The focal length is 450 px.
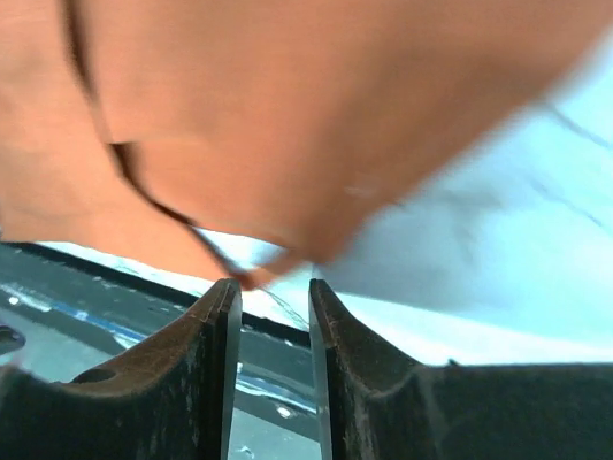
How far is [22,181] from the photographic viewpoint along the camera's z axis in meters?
0.182

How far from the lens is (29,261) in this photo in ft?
0.907

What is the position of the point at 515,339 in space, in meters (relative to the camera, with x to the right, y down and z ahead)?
(0.060, 0.032, 0.131)

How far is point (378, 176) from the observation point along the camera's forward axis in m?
0.106

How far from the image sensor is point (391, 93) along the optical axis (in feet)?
0.290

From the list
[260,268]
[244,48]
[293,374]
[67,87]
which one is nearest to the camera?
[244,48]

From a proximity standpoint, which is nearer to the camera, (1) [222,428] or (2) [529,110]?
(2) [529,110]

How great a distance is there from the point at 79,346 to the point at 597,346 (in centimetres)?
39.2

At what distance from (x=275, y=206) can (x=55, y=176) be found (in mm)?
95

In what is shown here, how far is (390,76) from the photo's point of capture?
0.281ft

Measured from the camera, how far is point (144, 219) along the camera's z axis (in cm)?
16.4

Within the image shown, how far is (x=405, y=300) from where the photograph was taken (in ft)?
0.454

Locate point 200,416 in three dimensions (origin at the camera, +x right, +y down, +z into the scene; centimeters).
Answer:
(-2.0, 3.4, 8.2)

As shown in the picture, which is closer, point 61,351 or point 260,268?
point 260,268

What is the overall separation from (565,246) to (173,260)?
136 millimetres

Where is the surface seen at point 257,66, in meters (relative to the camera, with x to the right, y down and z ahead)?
(-0.011, -0.035, 0.095)

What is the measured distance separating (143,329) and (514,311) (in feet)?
0.746

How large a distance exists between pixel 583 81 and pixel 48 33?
0.119 m

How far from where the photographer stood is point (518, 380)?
3.2cm

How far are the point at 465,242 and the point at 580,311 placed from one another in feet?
0.110

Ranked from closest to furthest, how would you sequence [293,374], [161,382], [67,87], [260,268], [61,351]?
[161,382]
[67,87]
[260,268]
[293,374]
[61,351]

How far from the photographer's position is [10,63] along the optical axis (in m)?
0.127

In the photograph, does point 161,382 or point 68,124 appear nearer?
point 161,382
